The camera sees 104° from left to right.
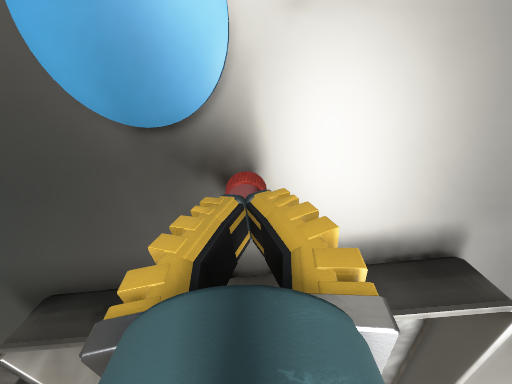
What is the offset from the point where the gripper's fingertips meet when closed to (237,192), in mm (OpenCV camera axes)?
(-10, -18, 43)

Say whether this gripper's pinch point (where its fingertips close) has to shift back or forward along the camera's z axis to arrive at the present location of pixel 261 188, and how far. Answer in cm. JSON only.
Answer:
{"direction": "forward", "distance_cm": 2.3}

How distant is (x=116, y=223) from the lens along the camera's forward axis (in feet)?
0.575

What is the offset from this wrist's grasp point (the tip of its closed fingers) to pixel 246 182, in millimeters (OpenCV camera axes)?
(-2, -25, 21)

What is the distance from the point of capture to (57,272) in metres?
0.205

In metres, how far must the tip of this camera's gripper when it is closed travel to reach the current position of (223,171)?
0.054

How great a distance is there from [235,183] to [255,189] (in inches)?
0.98

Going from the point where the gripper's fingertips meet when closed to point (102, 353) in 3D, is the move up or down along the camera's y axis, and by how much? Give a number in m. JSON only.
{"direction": "down", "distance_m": 0.022}

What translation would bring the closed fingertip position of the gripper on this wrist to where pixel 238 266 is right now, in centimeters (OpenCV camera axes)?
(-1.3, 5.8, 8.8)

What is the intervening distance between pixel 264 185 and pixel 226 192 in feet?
0.096

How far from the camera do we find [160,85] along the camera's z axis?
0.115m

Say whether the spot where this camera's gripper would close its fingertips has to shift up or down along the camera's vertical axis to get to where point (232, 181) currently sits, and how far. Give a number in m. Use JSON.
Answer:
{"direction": "up", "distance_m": 0.026}

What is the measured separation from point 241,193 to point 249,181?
0.99 inches

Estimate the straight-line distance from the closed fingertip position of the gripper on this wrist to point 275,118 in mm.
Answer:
72

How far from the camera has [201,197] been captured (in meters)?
0.164

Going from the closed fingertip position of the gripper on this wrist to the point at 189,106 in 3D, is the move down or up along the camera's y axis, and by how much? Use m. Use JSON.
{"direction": "up", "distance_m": 0.070}

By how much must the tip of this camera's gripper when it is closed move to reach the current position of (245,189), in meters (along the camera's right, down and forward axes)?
(-0.004, -0.020, 0.042)

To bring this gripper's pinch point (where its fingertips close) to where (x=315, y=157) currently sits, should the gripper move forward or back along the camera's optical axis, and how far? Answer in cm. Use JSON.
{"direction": "forward", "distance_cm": 3.2}

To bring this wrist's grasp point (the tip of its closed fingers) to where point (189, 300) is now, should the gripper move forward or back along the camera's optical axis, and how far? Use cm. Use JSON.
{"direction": "back", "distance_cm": 7.5}

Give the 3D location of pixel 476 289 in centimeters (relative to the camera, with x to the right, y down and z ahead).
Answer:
(18.5, 8.2, 16.9)
